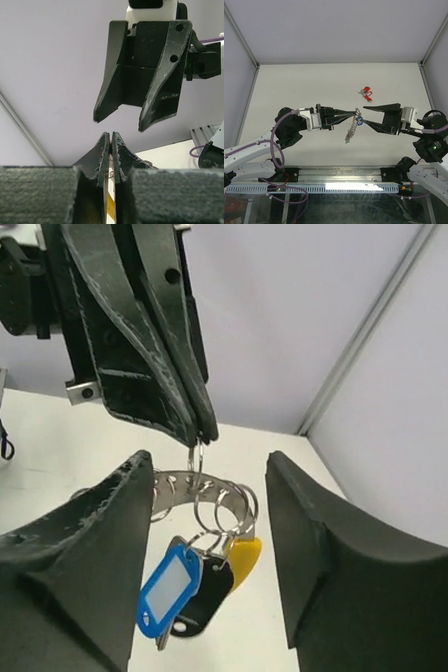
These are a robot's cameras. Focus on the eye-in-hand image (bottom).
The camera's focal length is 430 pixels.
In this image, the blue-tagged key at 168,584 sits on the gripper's left.
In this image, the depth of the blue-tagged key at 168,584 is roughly 7 in.
